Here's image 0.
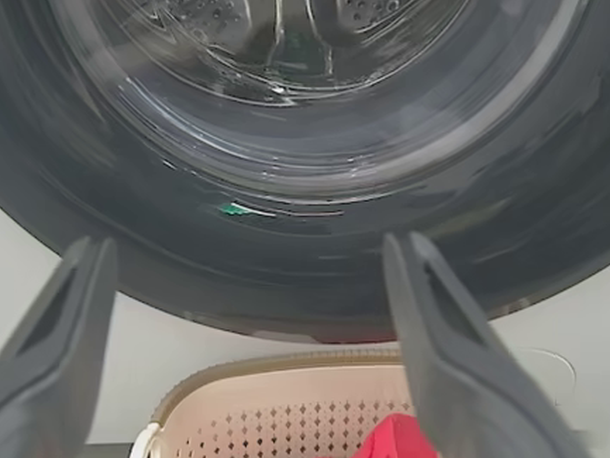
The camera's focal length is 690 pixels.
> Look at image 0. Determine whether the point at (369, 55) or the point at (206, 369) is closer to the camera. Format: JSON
{"value": "point at (369, 55)"}
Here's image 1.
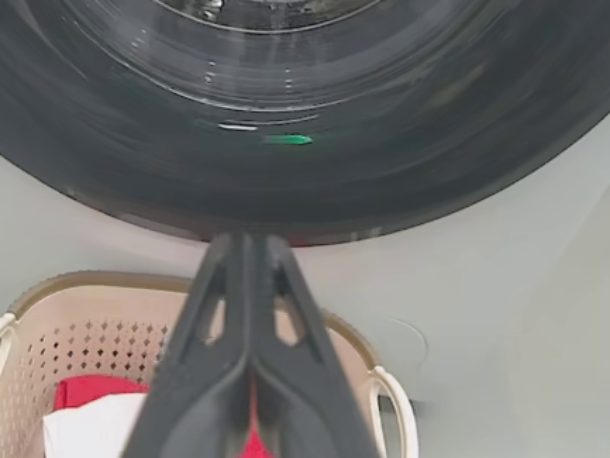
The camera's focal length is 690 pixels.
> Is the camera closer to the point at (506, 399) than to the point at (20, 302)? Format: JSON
{"value": false}
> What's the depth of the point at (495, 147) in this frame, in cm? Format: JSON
{"value_cm": 42.9}
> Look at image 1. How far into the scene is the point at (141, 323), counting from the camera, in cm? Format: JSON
{"value_cm": 53.0}
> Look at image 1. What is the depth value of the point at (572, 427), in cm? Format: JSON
{"value_cm": 83.2}
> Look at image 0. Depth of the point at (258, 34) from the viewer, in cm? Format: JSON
{"value_cm": 45.4}
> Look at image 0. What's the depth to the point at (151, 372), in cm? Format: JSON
{"value_cm": 53.8}
